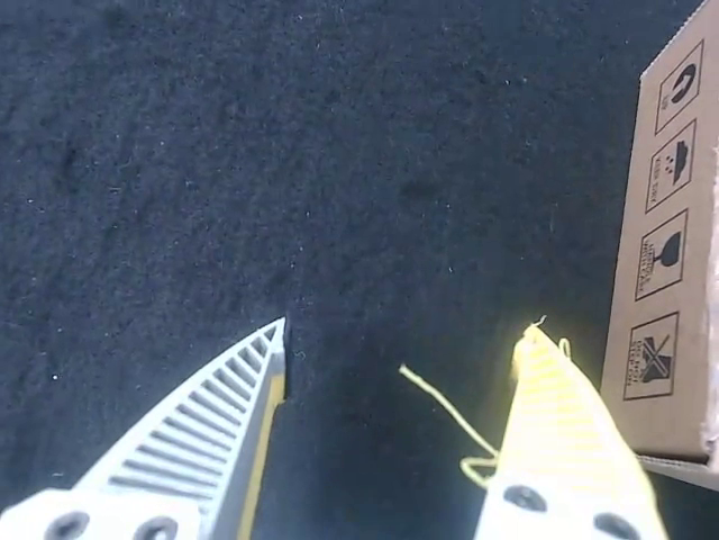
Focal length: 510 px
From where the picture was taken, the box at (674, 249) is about 15.2 centimetres away.
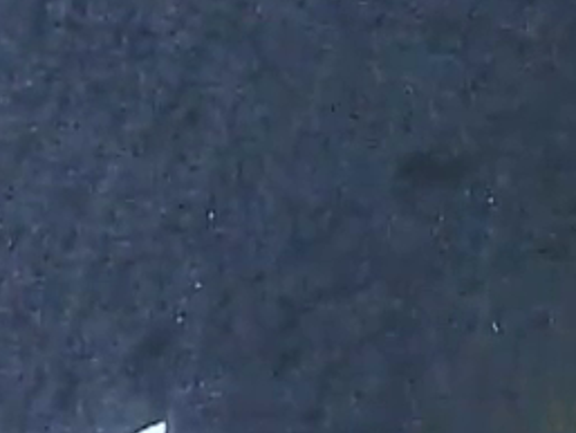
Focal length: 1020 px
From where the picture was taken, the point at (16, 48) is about 19.6 centimetres away.
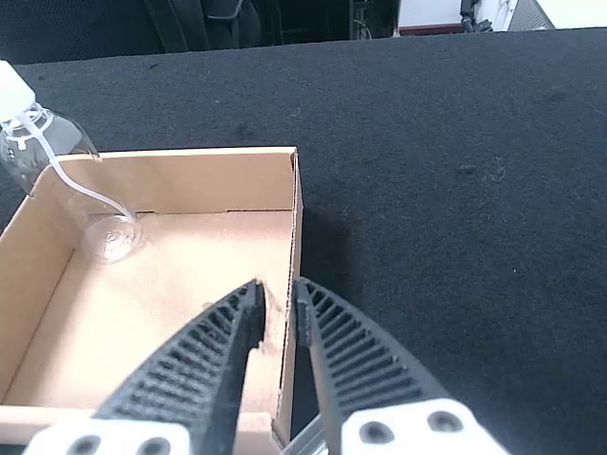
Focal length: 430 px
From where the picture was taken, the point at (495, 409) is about 20.1 centimetres away.
